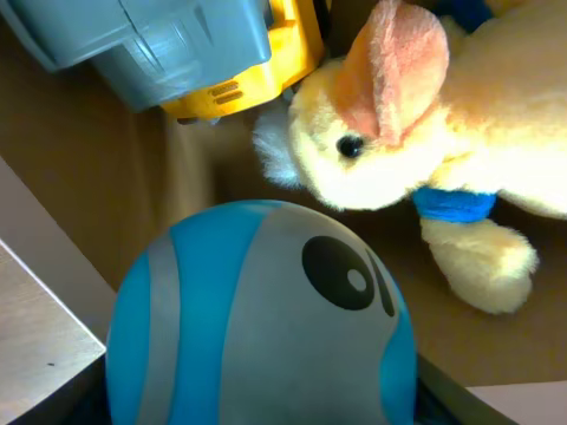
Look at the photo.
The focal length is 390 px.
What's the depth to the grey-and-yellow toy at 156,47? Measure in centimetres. 7.5 cm
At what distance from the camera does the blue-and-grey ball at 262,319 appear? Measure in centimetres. 6.4 cm
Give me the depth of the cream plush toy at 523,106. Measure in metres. 0.097 m
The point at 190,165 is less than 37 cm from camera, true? Yes
